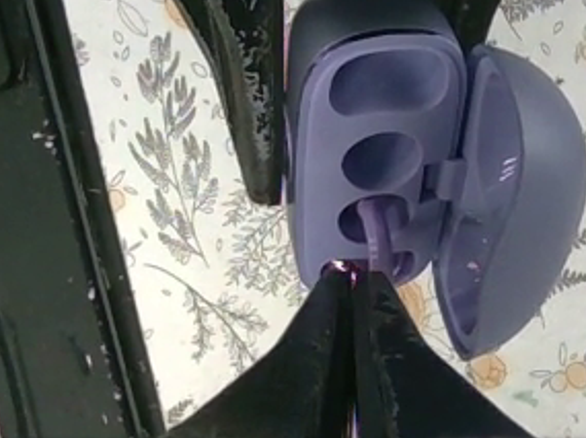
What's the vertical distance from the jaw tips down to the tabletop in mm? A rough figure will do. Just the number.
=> 276
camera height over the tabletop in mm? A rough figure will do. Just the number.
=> 426
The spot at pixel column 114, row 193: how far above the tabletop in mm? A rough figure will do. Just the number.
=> 0
